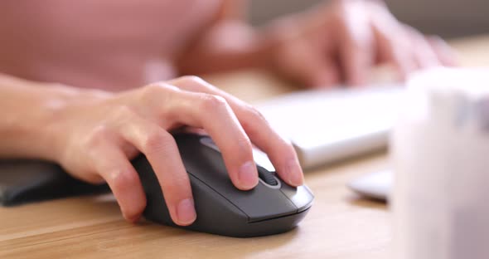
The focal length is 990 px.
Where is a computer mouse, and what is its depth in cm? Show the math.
Position in the image: (225, 197)
Edges: (136, 170), (305, 213)
Apparent span = sqrt((305 - 136)**2 + (213 - 170)**2) = 174 px
Real span ~ 8.3 cm
Depth = focal length * real span / apparent span = 990 * 8.3 / 174 = 47.2 cm
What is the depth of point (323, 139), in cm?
59.9
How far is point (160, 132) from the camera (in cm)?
47.9
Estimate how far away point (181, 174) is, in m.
0.47
